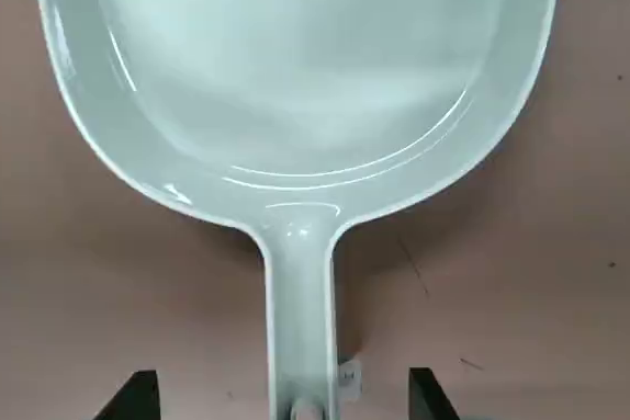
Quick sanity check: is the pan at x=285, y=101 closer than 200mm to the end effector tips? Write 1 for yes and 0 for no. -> 1
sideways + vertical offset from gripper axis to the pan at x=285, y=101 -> left 5mm, then up 112mm
